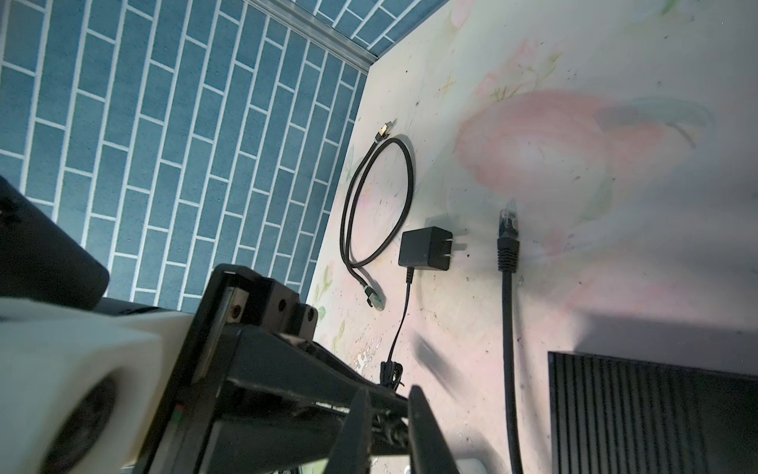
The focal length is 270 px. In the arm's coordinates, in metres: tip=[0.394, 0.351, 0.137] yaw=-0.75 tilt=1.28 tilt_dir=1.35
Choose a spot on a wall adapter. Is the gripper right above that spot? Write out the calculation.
Wall adapter: pixel (424, 244)
Where the gripper would land: (565, 401)
Error right in the picture ≈ -0.070 m
Error up in the picture ≈ 0.119 m
Picture right, in the arm's axes = (cos(yaw), sin(yaw)) = (cos(-0.75), sin(-0.75)) = (0.732, -0.682)
Picture up, in the arm's axes = (-sin(yaw), cos(yaw)) = (0.682, 0.732)
Move = error right × picture right + error up × picture up = -0.070 × (0.732, -0.682) + 0.119 × (0.682, 0.732) = (0.030, 0.135) m
New position = tip + move = (0.394, 0.351) + (0.030, 0.135) = (0.424, 0.486) m
Distance to move = √(0.030² + 0.135²) = 0.138 m
Lined up (within 0.02 m)? 0.138 ≥ 0.02, so no
